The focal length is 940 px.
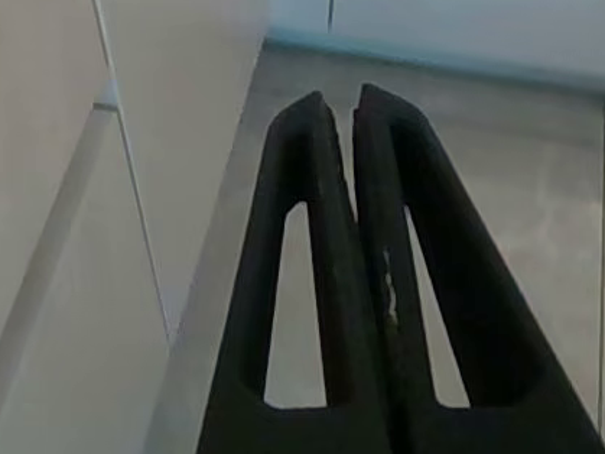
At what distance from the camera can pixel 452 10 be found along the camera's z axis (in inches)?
35.42

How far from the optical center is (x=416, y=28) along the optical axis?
3.041 feet

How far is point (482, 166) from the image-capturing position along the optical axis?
3.244ft

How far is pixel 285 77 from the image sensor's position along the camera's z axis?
103.5 centimetres

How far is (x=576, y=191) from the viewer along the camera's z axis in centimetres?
97.4

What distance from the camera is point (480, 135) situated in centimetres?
100.5
